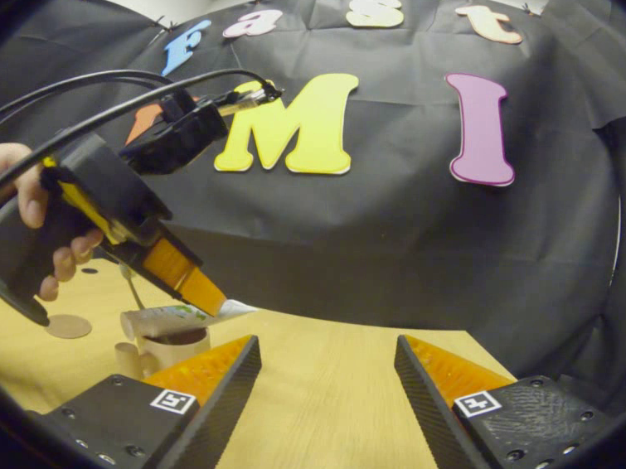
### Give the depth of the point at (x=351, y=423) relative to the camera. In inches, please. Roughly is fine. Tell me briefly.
The estimated depth of the point at (x=351, y=423) from the camera is 8 in.

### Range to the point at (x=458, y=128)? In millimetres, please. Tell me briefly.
The z-distance from the camera to the point at (x=458, y=128) is 456 mm.

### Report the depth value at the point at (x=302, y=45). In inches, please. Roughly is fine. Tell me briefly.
Seen from the camera, the point at (x=302, y=45) lies at a depth of 23 in.

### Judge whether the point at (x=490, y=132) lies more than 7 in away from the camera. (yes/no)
Yes.

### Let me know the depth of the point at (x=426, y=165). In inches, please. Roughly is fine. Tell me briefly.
Seen from the camera, the point at (x=426, y=165) lies at a depth of 19 in.

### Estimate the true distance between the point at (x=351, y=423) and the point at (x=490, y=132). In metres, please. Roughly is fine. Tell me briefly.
A string stretched from the point at (x=351, y=423) to the point at (x=490, y=132) would measure 0.62 m.

